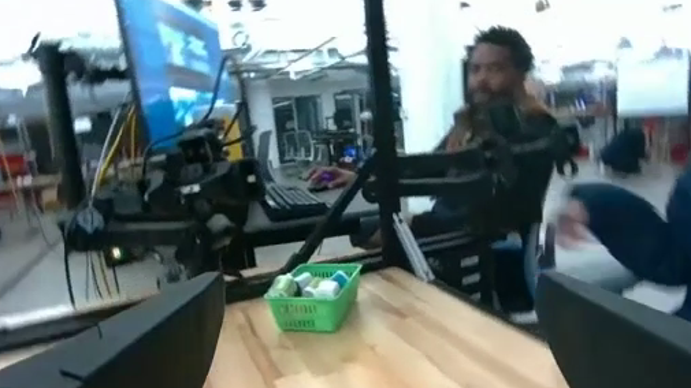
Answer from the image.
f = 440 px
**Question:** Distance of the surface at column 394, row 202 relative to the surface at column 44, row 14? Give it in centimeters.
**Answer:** Somewhere around 476.3cm.

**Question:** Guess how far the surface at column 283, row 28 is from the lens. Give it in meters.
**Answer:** Depth: 4.485m.

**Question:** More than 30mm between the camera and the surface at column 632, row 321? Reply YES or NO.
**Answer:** YES

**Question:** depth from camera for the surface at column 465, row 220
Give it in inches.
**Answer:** Estimated at 42.8in.

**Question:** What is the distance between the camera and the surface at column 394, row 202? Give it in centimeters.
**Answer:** It's roughly 86.4cm from the lens.

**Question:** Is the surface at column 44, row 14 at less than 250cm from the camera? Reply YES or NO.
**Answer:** NO

